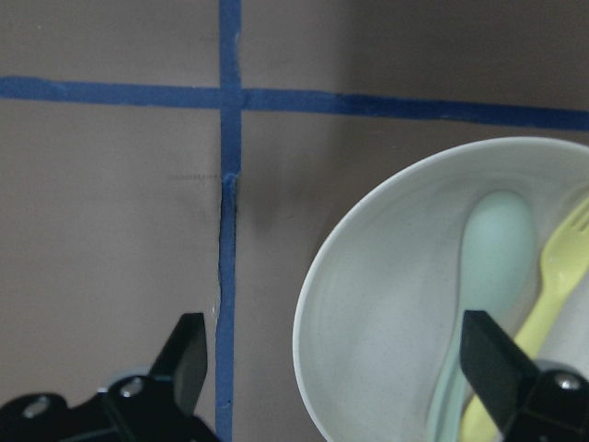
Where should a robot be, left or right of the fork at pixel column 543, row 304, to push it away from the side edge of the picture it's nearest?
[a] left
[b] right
[b] right
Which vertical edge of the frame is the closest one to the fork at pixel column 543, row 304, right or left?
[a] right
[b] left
[a] right
